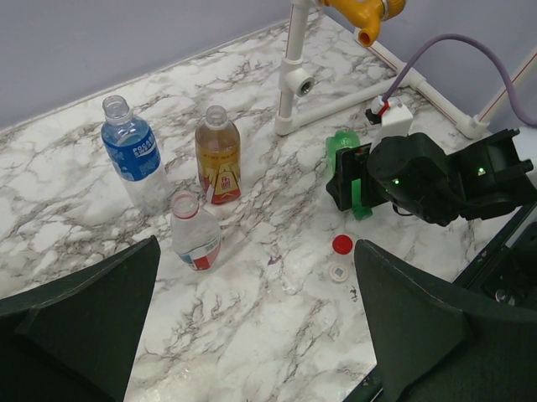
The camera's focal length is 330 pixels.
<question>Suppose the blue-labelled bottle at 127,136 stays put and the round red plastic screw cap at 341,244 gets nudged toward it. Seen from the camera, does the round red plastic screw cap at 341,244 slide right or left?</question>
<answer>left</answer>
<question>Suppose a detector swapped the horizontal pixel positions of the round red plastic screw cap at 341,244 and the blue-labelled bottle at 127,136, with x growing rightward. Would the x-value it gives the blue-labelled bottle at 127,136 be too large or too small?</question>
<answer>too large</answer>
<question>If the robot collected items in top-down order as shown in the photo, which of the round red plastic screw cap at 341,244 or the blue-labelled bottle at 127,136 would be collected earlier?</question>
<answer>the blue-labelled bottle</answer>
